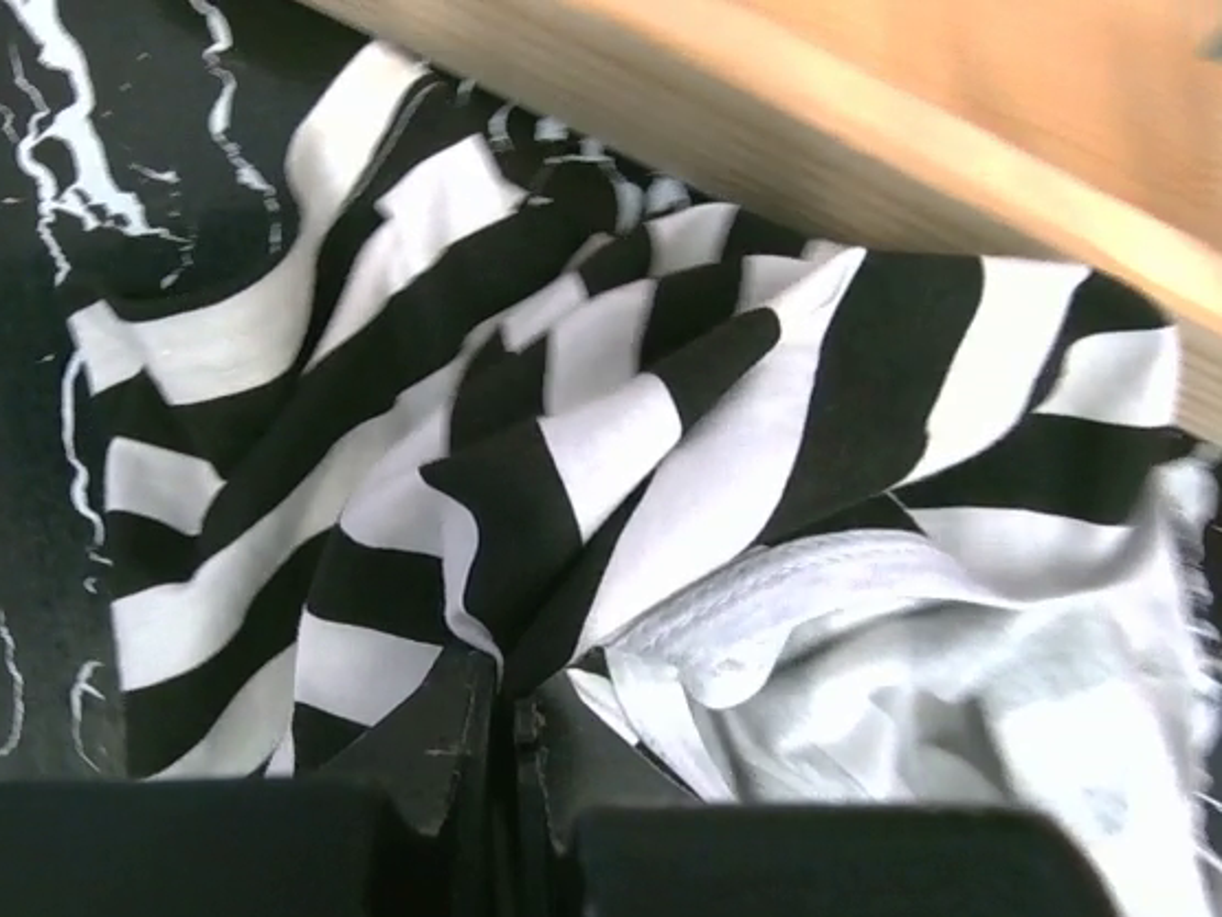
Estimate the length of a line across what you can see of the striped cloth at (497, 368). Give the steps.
Actual size ≈ 18.9 cm
Edge pixels: (105, 458), (986, 257)
Apparent size = √((986 − 105)² + (458 − 257)²) = 904 px
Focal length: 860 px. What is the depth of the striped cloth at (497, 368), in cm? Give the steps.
Distance from the camera = focal length × actual size / apparent size = 860 × 18.9 / 904 = 18.0 cm
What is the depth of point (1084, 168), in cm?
22.9
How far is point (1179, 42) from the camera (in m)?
0.231
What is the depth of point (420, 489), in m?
0.158
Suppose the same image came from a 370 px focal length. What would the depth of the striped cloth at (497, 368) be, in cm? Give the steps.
Distance from the camera = focal length × actual size / apparent size = 370 × 18.9 / 904 = 7.7 cm
